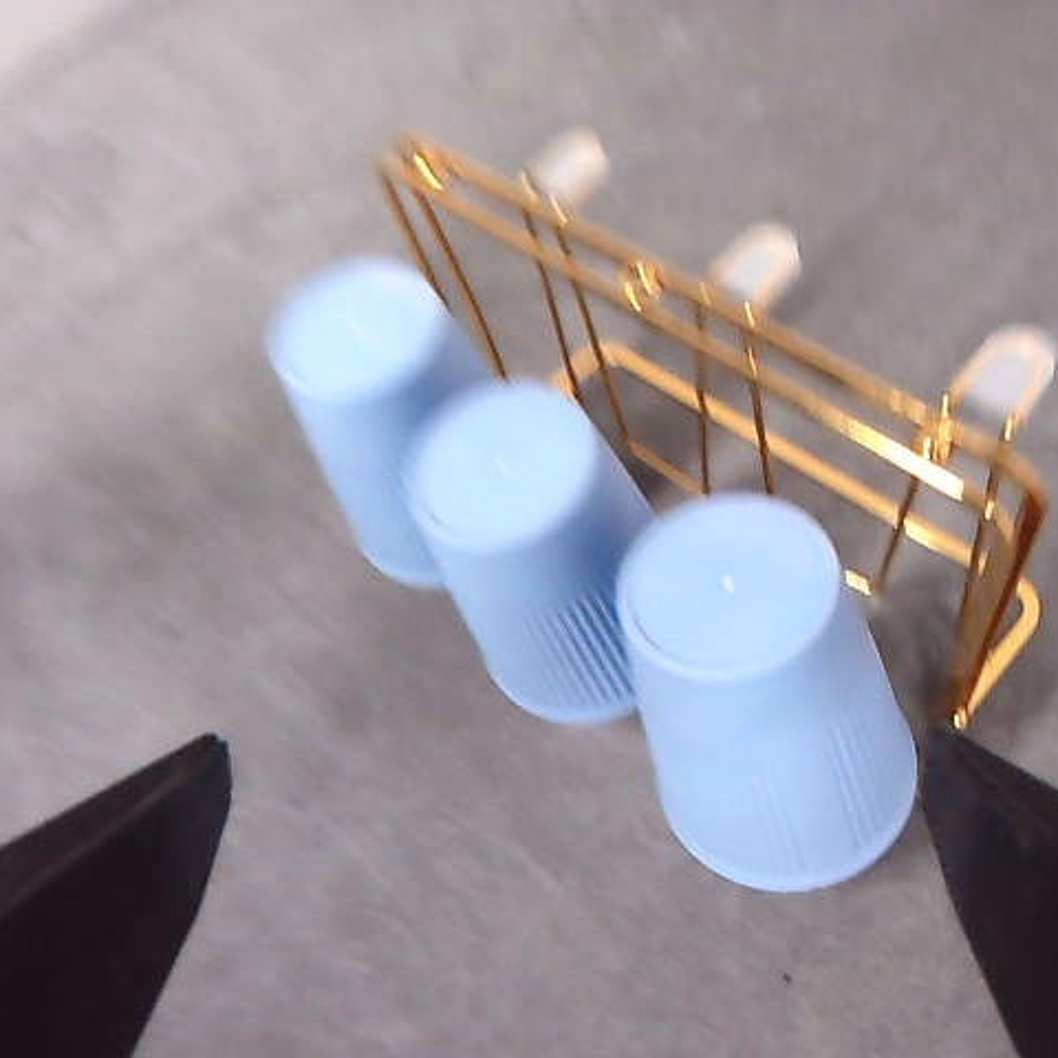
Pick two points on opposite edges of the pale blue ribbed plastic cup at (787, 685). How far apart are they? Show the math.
Real span ≈ 6.5 cm
Endpoints: (644, 720), (880, 664)
Span in pixels = sqrt((880 - 644)^2 + (720 - 664)^2) = 243 px
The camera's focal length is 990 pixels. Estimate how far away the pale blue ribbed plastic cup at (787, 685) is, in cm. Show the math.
Distance from the camera = focal length * real span / span in pixels = 990 * 6.5 / 243 = 26.5 cm
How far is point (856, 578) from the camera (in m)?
0.392
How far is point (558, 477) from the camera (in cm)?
27.2
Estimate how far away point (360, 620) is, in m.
0.439
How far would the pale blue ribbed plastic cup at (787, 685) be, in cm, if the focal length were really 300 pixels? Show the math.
Distance from the camera = focal length * real span / span in pixels = 300 * 6.5 / 243 = 8.0 cm
